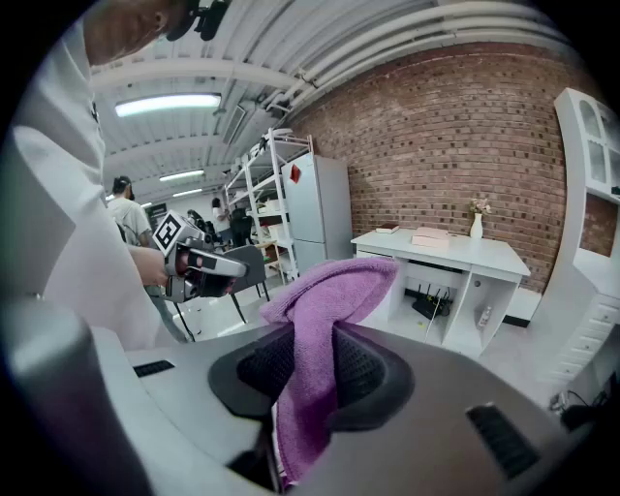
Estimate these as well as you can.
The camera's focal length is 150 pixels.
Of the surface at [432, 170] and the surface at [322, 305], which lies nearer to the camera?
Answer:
the surface at [322, 305]
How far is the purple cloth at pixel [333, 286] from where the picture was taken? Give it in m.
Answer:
0.10 m
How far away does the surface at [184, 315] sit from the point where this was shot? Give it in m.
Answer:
1.69 m
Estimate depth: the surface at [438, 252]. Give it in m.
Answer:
0.75 m
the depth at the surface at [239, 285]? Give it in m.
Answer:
1.30 m
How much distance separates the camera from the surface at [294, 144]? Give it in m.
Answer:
1.71 m
